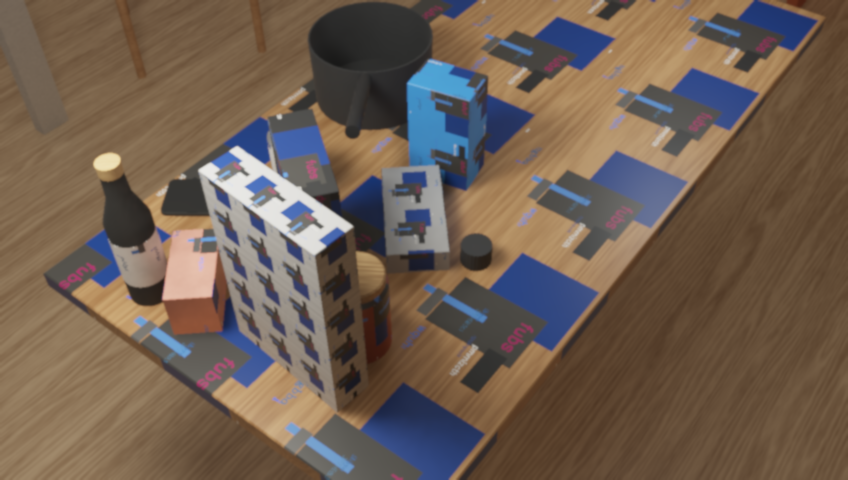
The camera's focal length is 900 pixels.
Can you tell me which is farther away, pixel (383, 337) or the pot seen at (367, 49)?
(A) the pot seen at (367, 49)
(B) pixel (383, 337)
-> (A)
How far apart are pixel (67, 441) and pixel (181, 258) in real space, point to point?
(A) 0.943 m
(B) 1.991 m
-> (A)
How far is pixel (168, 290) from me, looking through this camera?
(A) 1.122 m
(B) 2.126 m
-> (A)
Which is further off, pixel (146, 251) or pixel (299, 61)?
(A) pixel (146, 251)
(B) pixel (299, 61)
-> (B)
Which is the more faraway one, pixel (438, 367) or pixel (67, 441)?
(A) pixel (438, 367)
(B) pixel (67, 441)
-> (B)
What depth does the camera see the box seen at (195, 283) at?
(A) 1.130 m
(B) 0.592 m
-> (A)
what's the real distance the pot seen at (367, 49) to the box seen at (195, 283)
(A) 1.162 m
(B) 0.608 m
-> (B)
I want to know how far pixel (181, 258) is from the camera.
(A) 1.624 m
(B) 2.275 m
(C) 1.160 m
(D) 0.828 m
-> (C)
